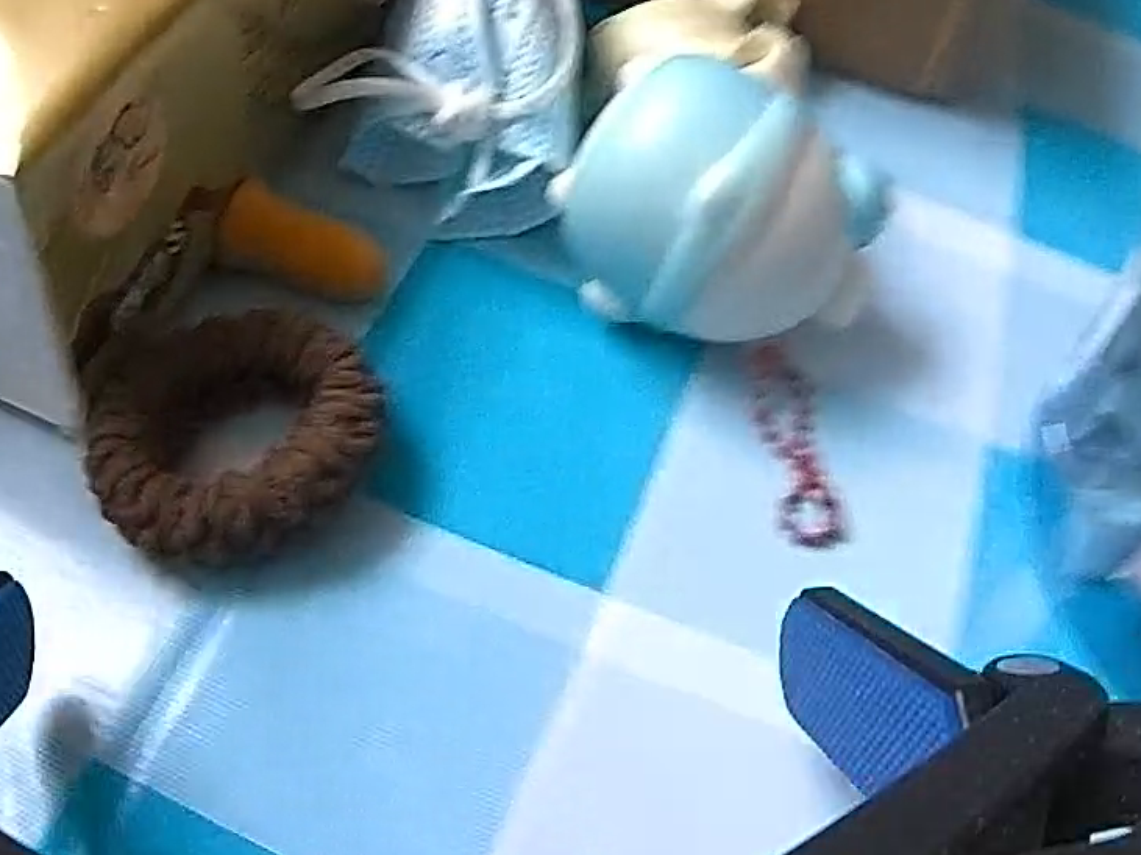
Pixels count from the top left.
Determine the physical width of the brown scrunchie near [159, 395]. (Unit: centimeters) No need to be exact.
5 cm
depth from camera for the brown scrunchie near [159, 395]
(Unit: centimeters) No need to be exact.
18 cm
